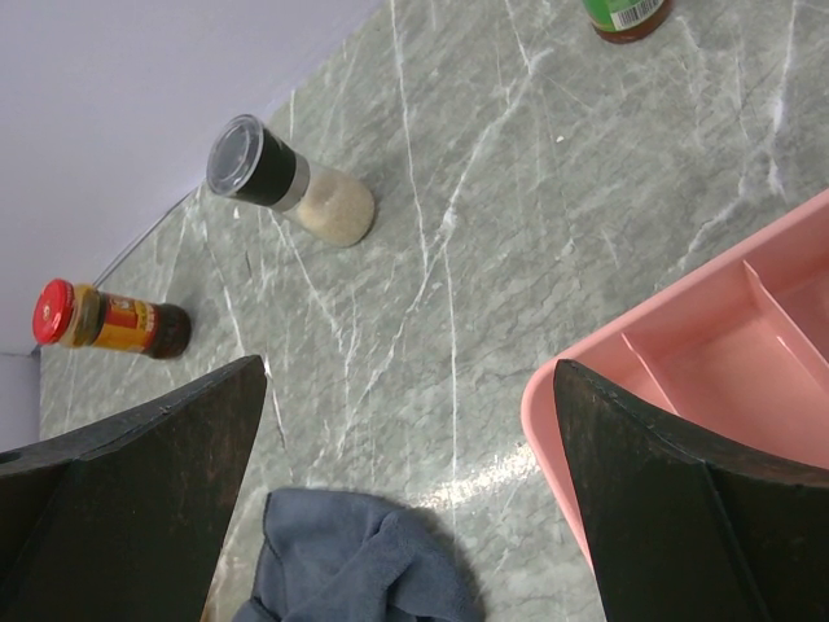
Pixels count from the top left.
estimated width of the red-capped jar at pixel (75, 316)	5.5 cm
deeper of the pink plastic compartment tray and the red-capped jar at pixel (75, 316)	the red-capped jar
